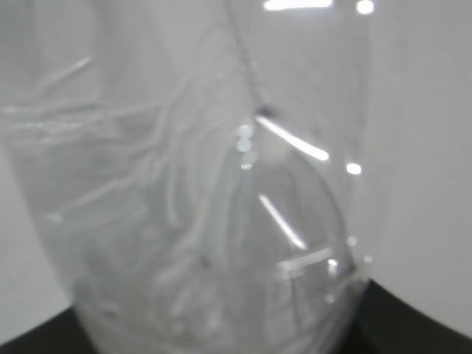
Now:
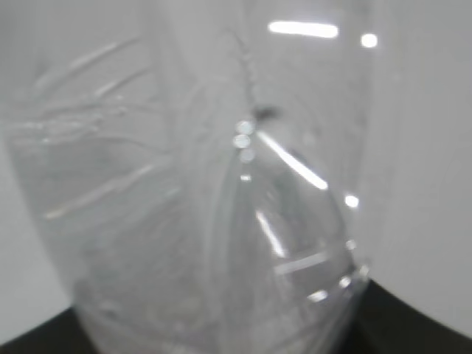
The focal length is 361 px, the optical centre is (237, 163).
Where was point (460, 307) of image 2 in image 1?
out of view
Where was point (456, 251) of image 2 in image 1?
out of view
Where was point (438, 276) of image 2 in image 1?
out of view
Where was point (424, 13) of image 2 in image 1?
out of view
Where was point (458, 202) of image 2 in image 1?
out of view
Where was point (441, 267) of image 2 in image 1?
out of view
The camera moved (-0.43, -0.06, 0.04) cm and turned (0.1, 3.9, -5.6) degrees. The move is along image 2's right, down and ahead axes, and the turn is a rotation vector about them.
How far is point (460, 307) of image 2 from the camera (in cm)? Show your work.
In image 1: out of view, so can't triangulate
Depth ≈ 29.5 cm
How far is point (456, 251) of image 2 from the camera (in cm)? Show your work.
In image 1: out of view, so can't triangulate
Depth ≈ 31.0 cm
